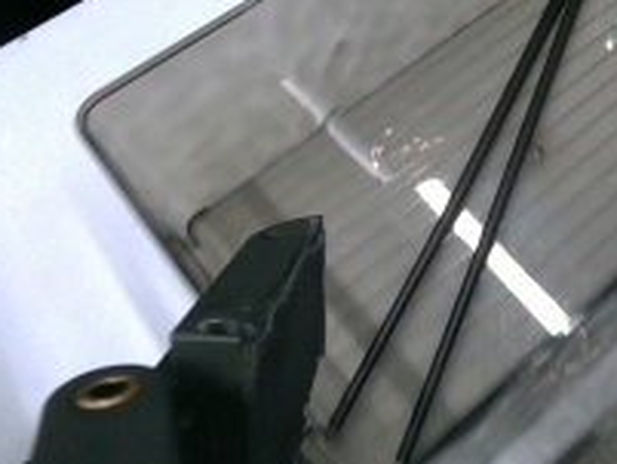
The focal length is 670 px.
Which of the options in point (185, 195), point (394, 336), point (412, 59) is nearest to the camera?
point (394, 336)

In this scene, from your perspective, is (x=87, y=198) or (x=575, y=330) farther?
(x=87, y=198)

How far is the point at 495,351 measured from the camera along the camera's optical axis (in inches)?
8.99

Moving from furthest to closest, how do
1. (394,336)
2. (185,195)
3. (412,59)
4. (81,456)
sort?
1. (412,59)
2. (185,195)
3. (394,336)
4. (81,456)

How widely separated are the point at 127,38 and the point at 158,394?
31.5 cm

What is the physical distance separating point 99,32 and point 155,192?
0.456 ft

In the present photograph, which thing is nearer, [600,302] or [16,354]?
[600,302]

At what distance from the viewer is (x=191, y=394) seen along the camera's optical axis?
0.073m

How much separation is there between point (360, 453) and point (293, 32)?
15.3cm

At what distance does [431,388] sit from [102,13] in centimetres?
26.3

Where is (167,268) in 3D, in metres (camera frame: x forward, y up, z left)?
(0.282, -0.015, 0.054)

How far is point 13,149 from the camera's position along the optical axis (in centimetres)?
33.5

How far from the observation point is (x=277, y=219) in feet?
0.914

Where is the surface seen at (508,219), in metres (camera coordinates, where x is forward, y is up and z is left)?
(0.251, 0.005, -0.078)

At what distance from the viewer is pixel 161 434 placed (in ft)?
0.215

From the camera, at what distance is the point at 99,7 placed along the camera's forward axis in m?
0.372

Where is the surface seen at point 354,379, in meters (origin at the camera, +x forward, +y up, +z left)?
(0.237, -0.052, -0.017)

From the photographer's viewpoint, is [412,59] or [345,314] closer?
[345,314]

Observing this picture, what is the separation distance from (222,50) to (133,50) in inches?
4.93

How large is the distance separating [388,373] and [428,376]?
1.4 cm

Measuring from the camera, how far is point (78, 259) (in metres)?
0.296

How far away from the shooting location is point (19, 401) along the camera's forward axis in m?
0.271

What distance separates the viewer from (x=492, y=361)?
0.227 m
